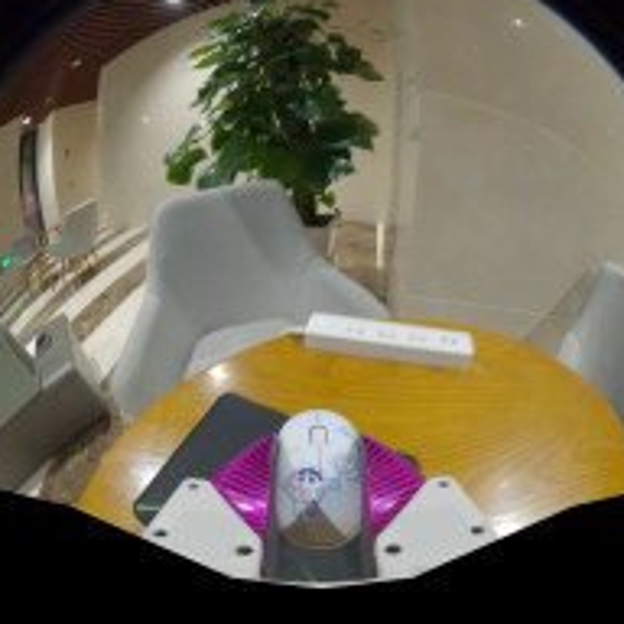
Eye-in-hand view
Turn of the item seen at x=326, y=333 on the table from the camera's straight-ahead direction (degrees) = 74
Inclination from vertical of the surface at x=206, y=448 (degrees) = 89
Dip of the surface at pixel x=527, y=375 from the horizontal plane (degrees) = 0
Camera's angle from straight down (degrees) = 55
